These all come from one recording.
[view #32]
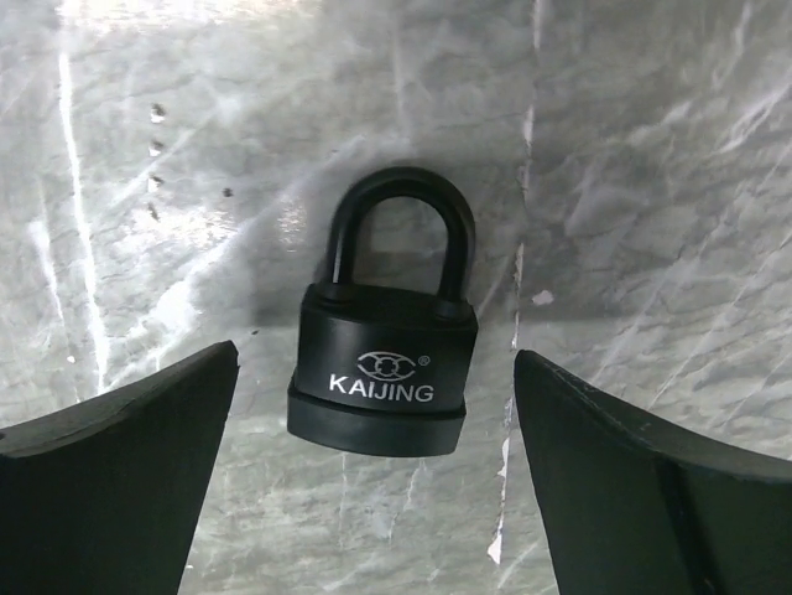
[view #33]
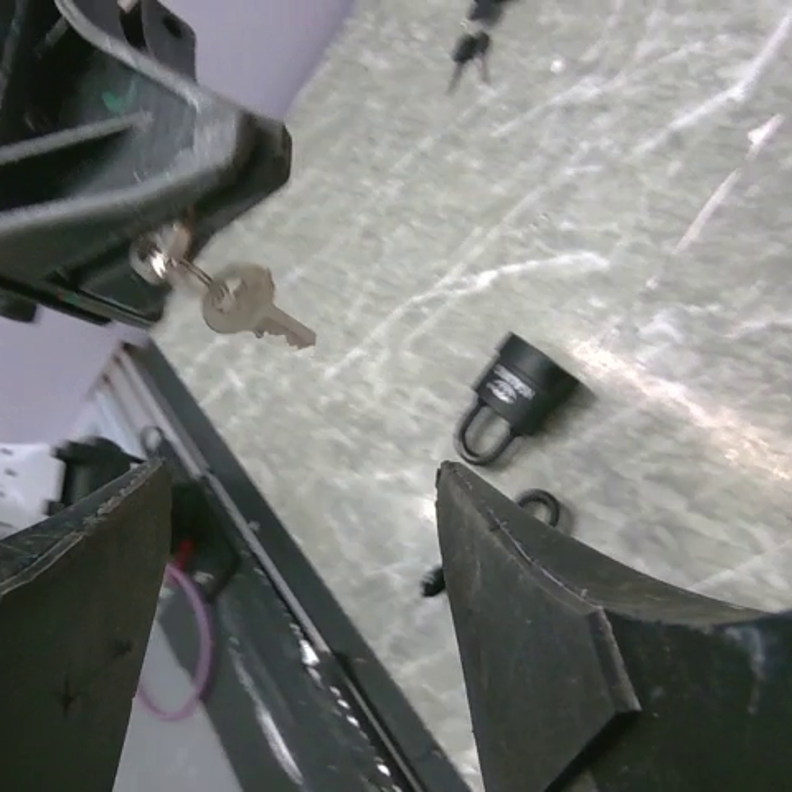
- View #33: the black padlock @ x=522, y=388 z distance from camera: 41.3 cm
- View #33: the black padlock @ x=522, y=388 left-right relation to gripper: right
